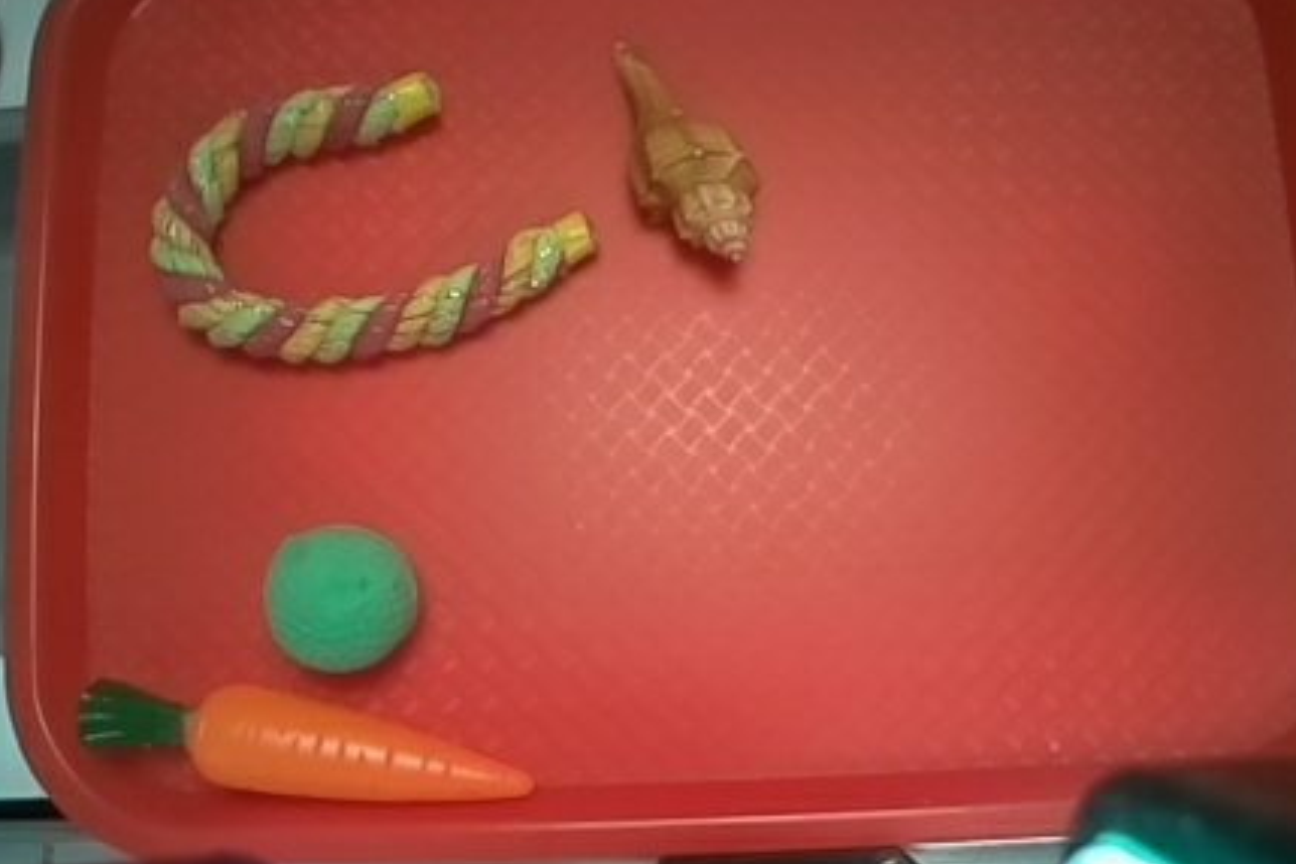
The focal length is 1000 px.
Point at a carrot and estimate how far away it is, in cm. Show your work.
Location: (336, 744)
Edges: (81, 722), (499, 762)
Size in the image = √((499 − 81)² + (762 − 722)²) = 420 px
True size ≈ 11.0 cm
Depth = focal length × true size / size in the image = 1000 × 11.0 / 420 = 26.2 cm
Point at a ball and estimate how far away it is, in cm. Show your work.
Location: (339, 599)
Edges: (264, 599), (418, 599)
Size in the image = 418 − 264 = 154 px
True size ≈ 3.8 cm
Depth = focal length × true size / size in the image = 1000 × 3.8 / 154 = 24.7 cm
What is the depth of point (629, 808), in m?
0.273
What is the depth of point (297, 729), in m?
0.258
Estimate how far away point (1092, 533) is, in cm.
29.2
